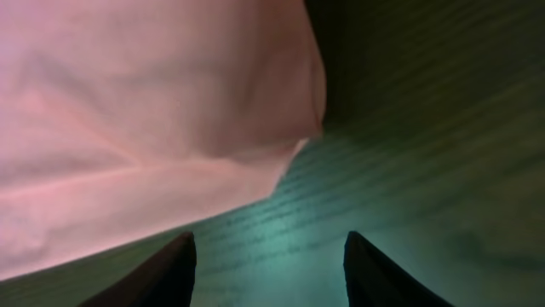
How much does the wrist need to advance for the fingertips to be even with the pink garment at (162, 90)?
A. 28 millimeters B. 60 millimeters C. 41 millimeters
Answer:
B. 60 millimeters
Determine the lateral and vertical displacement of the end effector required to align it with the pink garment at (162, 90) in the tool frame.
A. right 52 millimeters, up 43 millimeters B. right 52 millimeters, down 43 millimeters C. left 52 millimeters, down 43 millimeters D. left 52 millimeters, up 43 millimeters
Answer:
D. left 52 millimeters, up 43 millimeters
